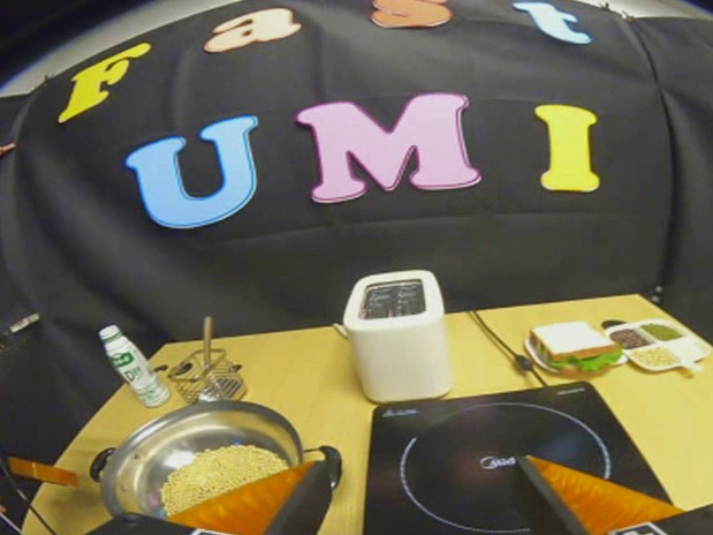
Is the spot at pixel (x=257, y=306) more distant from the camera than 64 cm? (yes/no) Yes
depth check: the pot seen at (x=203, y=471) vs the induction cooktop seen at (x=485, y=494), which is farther The pot
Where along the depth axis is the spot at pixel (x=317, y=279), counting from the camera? 85.9 cm
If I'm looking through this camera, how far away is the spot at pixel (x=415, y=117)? 71.9 cm
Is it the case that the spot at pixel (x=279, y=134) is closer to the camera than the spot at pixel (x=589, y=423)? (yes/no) No
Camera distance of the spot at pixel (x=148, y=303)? 86.5 cm
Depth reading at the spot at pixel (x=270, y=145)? 75.9 cm
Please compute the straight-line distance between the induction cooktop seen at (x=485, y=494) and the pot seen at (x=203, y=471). 34.3 cm
